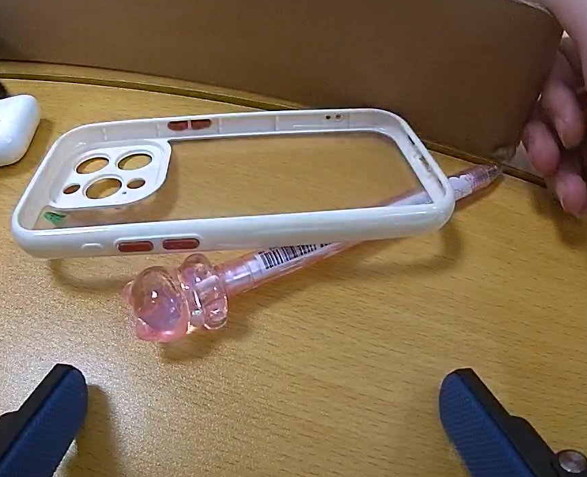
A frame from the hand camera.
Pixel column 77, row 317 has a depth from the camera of 12.3 centimeters.
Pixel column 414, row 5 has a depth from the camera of 12.9 centimeters.
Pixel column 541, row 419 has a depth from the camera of 11.1 centimeters.
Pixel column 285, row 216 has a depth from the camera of 12.2 centimeters.
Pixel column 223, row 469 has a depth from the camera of 10.0 centimeters.
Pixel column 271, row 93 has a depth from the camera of 19.0 centimeters.
